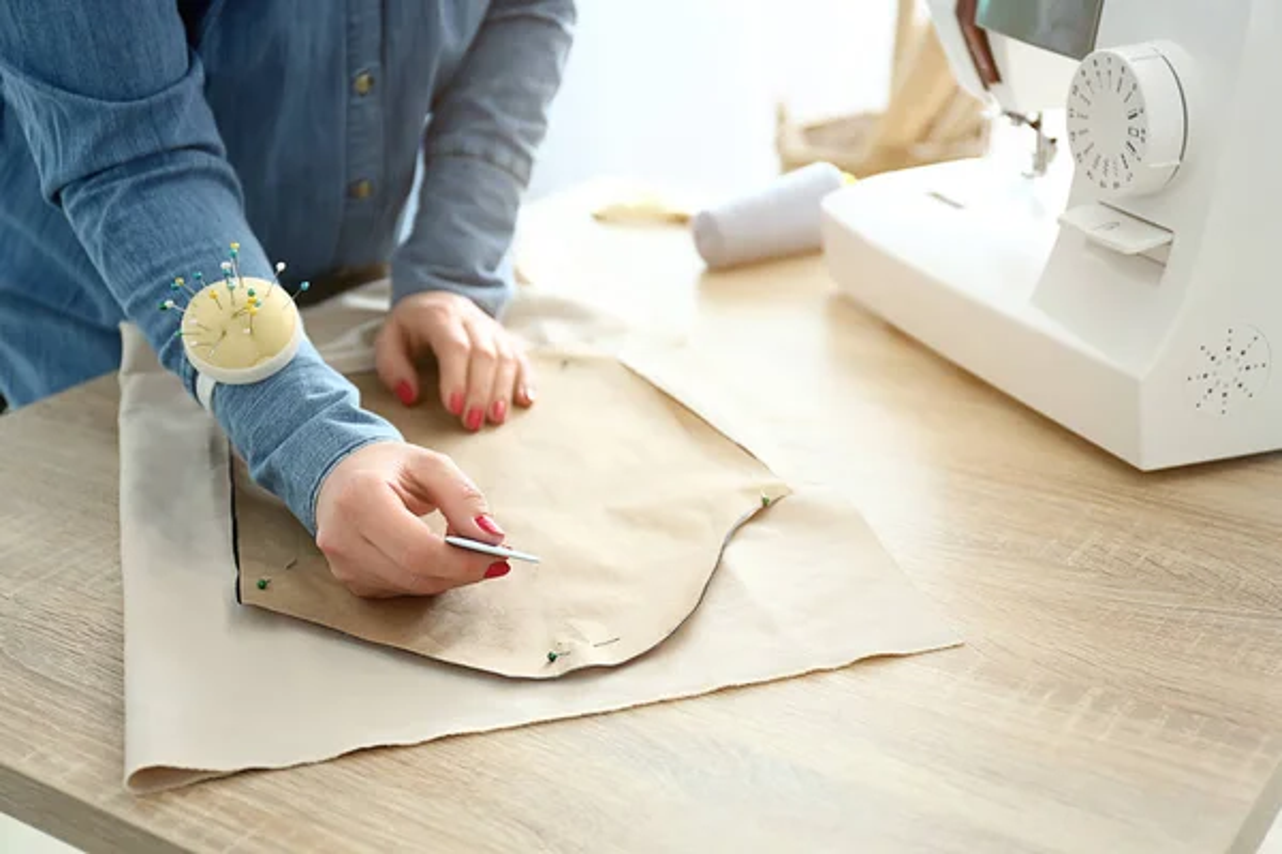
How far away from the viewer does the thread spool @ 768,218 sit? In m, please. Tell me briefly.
About 1.49 meters from the camera.
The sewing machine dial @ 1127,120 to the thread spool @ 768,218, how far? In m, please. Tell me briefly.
About 0.37 meters apart.
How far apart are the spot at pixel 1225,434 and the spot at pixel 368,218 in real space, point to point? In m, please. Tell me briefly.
roughly 0.57 meters
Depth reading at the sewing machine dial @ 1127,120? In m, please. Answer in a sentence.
The camera is 1.16 meters from the sewing machine dial @ 1127,120.
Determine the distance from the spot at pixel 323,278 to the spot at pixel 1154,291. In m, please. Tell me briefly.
Straight line: 0.56 meters.
